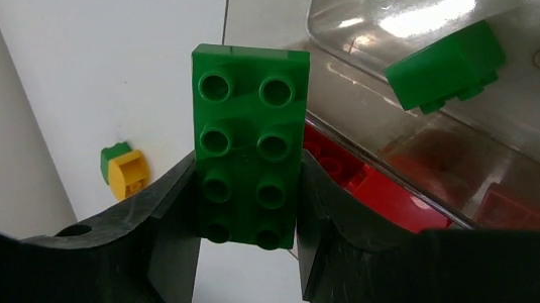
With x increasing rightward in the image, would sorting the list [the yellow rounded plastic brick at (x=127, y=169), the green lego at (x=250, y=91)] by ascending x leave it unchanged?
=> yes
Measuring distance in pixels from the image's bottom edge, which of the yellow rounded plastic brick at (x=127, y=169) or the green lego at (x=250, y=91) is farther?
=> the green lego
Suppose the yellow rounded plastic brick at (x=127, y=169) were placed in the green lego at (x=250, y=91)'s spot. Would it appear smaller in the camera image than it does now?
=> no
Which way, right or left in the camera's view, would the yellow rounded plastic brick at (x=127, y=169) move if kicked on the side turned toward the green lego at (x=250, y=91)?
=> left
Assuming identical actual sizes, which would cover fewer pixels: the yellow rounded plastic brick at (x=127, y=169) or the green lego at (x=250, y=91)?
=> the yellow rounded plastic brick
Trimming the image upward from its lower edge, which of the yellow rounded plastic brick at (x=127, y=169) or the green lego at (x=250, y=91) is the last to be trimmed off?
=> the green lego
